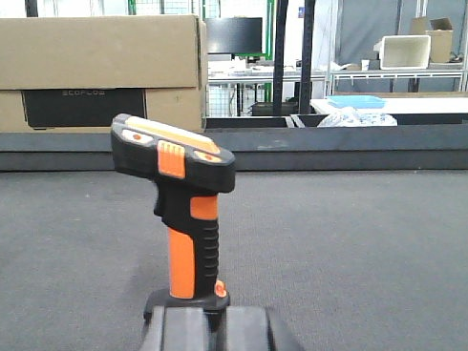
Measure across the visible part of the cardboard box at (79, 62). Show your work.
Physical span ≈ 21.9 cm
Edge pixels: (79, 18), (79, 130)
Apparent span = 130 - 18 = 112 px
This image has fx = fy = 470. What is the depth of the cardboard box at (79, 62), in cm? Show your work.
Distance from the camera = focal length * physical span / apparent span = 470 * 21.9 / 112 = 91.9 cm
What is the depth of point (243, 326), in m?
0.099
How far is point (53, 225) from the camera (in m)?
0.684
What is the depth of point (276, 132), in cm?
94.2
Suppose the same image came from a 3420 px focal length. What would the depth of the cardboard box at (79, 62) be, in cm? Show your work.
Distance from the camera = focal length * physical span / apparent span = 3420 * 21.9 / 112 = 668.7 cm
